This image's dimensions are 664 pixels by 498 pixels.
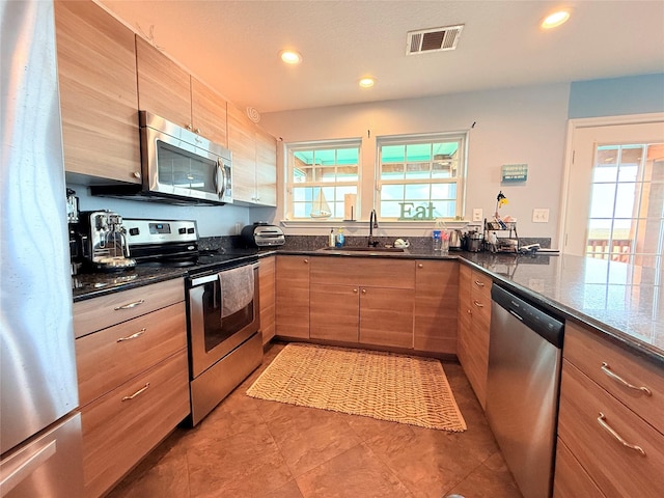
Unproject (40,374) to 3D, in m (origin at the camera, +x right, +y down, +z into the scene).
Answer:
(-0.68, 0.29, 0.63)

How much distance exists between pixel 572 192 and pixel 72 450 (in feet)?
11.5

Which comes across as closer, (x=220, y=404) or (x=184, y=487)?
(x=184, y=487)

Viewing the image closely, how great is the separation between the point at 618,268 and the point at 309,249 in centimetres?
236

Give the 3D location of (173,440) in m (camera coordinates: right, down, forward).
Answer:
(-0.82, 0.99, 1.40)

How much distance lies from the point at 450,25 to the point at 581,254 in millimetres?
2249

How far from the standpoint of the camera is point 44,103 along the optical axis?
608mm

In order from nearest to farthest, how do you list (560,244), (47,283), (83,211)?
(47,283) → (83,211) → (560,244)

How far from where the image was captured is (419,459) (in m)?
1.30

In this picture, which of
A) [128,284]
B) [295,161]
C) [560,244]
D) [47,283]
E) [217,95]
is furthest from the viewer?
[295,161]

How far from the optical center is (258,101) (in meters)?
2.74

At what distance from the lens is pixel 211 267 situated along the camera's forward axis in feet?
5.16

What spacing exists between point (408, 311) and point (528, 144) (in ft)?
6.26

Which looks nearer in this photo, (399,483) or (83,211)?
(399,483)

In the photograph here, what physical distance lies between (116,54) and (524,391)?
7.66 feet

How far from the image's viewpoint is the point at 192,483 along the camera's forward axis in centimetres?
117

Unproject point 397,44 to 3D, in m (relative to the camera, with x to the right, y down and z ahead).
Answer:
(0.45, -1.41, 1.86)

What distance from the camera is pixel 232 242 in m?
2.83

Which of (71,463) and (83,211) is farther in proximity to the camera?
(83,211)

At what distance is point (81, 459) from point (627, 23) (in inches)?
130

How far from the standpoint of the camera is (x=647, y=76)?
2.21m

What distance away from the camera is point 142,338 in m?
1.15

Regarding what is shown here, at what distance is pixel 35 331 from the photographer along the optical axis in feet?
2.00
